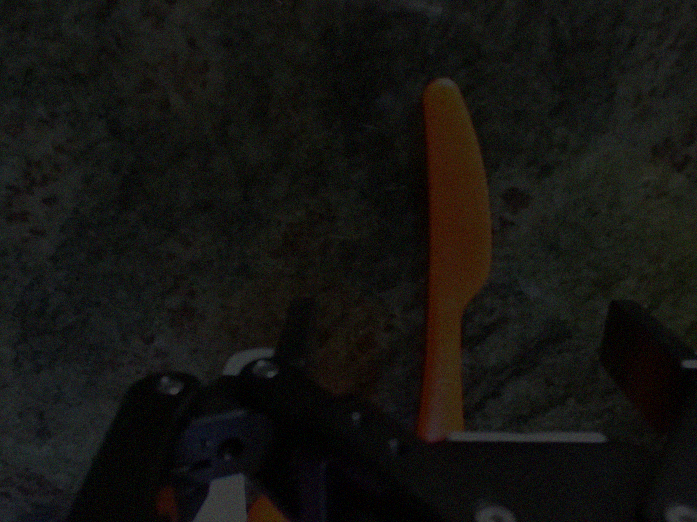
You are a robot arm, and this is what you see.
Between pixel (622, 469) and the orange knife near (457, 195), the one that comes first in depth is pixel (622, 469).
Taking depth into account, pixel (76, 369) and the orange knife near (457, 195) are 15 centimetres apart.
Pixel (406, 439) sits 9 centimetres from the camera.
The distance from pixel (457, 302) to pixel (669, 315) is 9 centimetres.
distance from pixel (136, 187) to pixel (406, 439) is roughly 13 centimetres
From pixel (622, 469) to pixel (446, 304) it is 11 centimetres.
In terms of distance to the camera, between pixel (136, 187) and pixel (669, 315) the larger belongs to pixel (669, 315).
